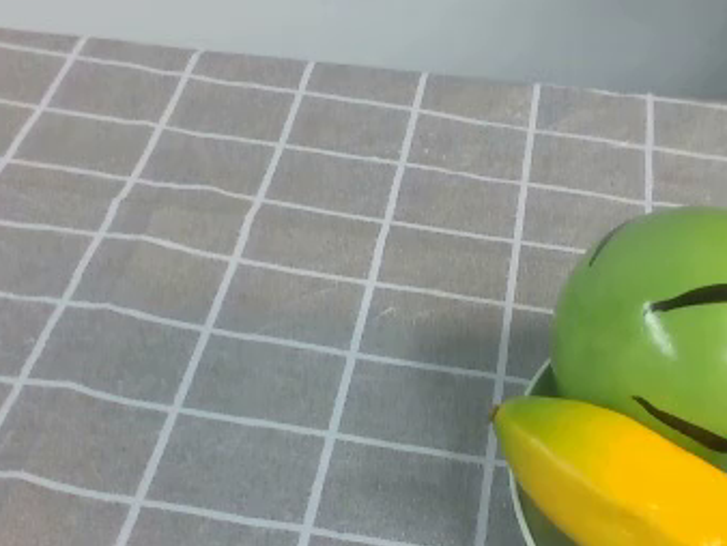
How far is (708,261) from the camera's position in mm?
365

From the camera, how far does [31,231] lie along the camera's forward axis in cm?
48.9

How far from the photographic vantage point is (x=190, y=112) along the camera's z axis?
564 millimetres

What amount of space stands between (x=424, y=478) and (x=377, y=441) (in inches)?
0.83

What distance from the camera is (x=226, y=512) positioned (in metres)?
0.381

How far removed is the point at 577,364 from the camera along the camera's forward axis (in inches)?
14.69

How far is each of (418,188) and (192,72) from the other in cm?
13.1

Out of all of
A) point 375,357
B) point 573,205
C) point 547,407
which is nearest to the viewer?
point 547,407

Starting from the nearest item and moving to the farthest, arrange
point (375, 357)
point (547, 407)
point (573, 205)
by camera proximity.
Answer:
point (547, 407)
point (375, 357)
point (573, 205)

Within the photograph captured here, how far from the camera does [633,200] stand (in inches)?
20.71

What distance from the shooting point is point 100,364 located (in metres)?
0.431

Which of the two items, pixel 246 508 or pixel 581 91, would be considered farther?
pixel 581 91

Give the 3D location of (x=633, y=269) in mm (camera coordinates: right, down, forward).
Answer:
(76, -1, 369)

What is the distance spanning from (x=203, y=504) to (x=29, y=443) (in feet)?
0.198

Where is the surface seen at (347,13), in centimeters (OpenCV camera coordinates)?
(-0.9, -15.3, 78.5)

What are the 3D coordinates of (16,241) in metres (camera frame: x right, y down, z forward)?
(-0.128, -0.011, 0.484)

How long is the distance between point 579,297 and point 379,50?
17.62 inches

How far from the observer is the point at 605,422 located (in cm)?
35.5

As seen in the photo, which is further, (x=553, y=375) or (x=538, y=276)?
(x=538, y=276)

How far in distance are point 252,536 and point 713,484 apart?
131mm

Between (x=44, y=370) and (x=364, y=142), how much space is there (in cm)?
18.4

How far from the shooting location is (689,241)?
37.0 cm

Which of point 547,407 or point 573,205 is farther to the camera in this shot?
point 573,205
